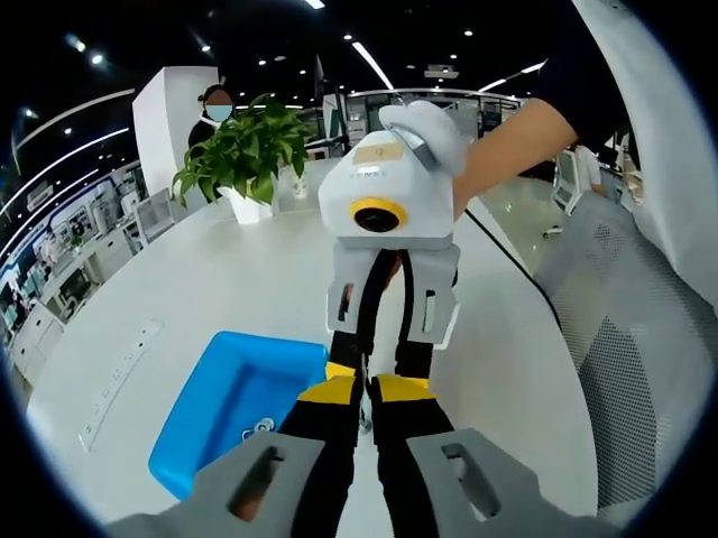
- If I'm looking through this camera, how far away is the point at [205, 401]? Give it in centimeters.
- 15.7 centimeters
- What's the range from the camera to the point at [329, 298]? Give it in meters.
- 0.163 meters
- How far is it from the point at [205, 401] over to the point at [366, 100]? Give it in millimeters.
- 6399 millimeters
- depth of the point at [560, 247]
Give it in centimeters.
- 25.9 centimeters
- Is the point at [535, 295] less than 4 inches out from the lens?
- nope
